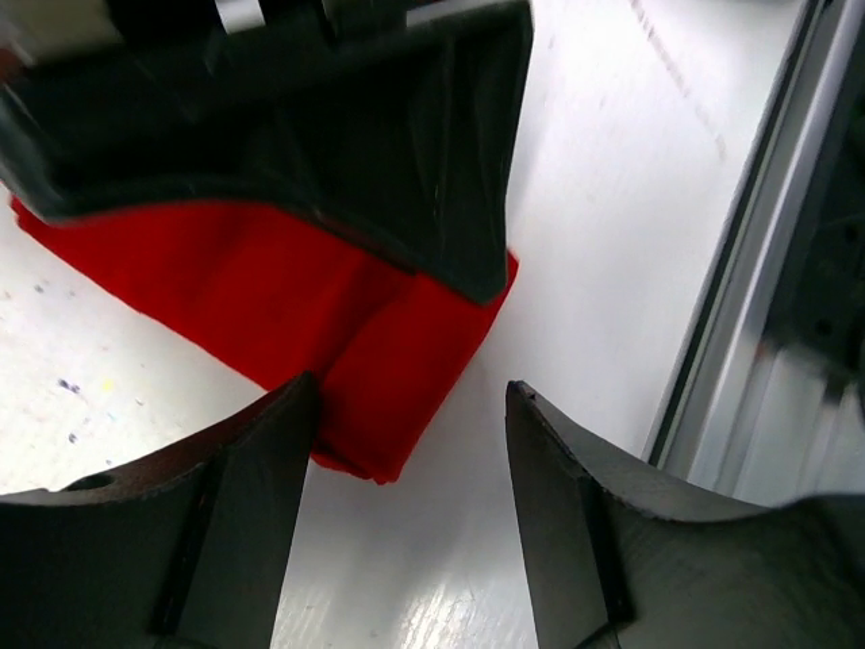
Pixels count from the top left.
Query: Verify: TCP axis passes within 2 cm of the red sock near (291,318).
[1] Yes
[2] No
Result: [2] No
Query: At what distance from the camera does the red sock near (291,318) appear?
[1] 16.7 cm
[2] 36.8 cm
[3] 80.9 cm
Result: [1] 16.7 cm
